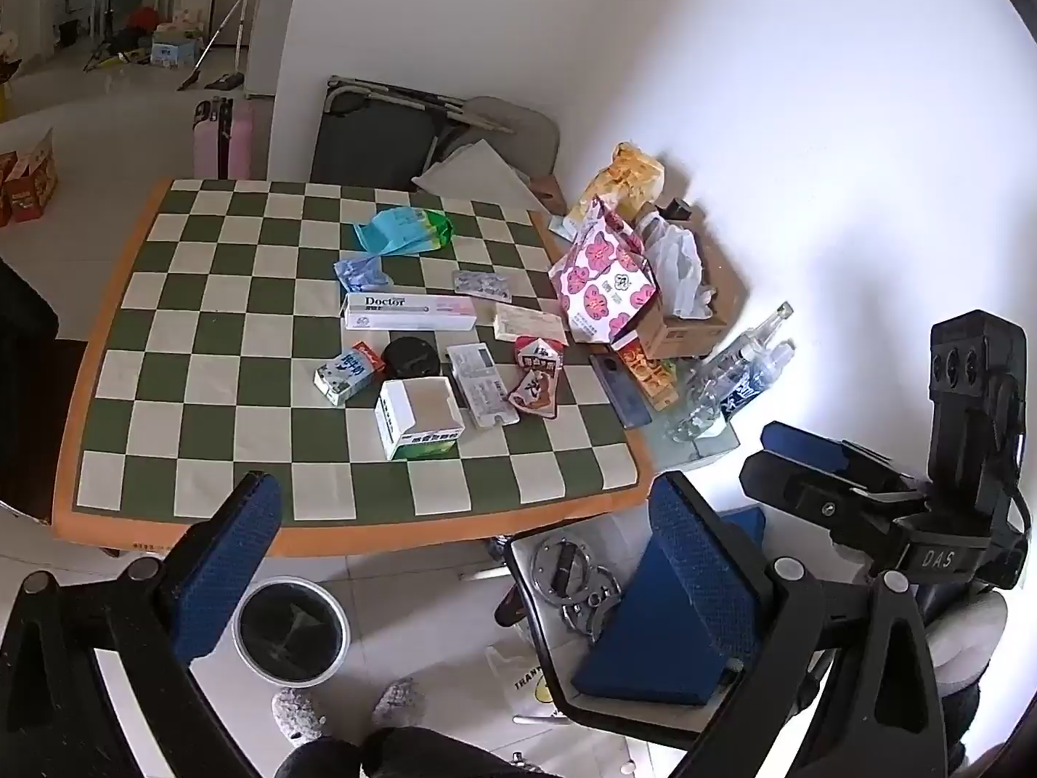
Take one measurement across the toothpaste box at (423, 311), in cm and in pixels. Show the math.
True size ~ 20.8 cm
Opposite edges: (343, 310), (475, 313)
Size in pixels = sqrt((475 - 343)**2 + (313 - 310)**2) = 132 px
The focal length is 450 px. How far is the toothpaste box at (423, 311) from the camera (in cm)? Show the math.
Depth = focal length * true size / size in pixels = 450 * 20.8 / 132 = 70.9 cm
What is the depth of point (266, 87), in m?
2.31
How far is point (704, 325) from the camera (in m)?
0.73
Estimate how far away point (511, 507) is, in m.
0.57
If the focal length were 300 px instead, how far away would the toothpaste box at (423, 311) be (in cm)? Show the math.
Depth = focal length * true size / size in pixels = 300 * 20.8 / 132 = 47.3 cm
